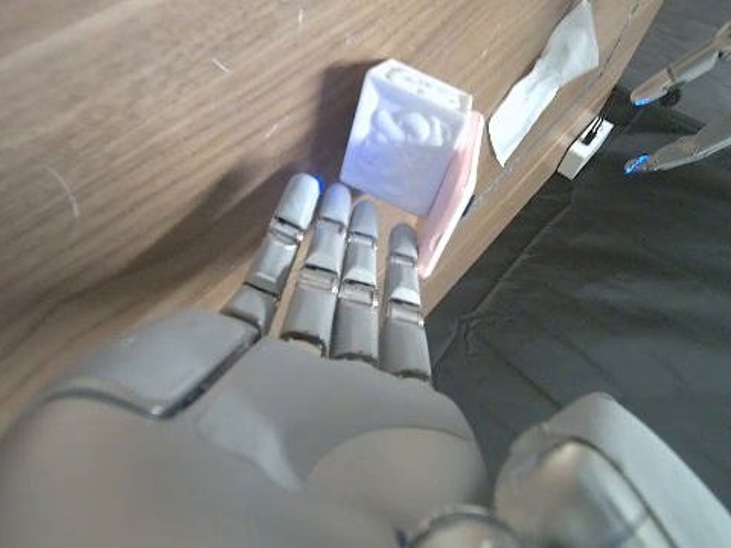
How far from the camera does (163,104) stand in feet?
0.437

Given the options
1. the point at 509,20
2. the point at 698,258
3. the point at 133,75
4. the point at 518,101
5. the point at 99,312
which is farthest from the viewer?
the point at 698,258

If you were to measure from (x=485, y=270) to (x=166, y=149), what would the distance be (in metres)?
0.688

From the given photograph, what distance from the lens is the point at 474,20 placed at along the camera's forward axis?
238 mm

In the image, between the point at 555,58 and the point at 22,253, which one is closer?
the point at 22,253

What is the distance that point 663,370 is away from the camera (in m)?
0.604

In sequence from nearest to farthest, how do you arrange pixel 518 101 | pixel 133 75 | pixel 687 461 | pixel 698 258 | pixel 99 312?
pixel 133 75, pixel 99 312, pixel 518 101, pixel 687 461, pixel 698 258

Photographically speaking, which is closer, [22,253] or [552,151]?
[22,253]

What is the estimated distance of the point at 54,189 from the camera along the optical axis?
124 mm

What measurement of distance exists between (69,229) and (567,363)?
732 mm

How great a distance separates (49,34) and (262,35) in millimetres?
68

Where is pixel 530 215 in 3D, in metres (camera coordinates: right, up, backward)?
(0.392, 0.127, -0.780)

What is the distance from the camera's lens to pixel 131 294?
6.68 inches

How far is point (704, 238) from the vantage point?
69.7 cm

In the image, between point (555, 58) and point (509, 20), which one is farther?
point (555, 58)

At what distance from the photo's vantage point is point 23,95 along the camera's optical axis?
0.106 metres

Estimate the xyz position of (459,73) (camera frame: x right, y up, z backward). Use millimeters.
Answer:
(74, 144, -264)

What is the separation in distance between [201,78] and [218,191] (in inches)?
1.90

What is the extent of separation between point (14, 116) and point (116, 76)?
0.096 ft

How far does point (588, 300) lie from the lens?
0.677 meters

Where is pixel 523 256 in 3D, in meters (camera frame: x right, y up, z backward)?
(0.355, 0.036, -0.737)

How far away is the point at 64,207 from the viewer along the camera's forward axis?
5.10 inches

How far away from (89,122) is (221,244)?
8.0 centimetres
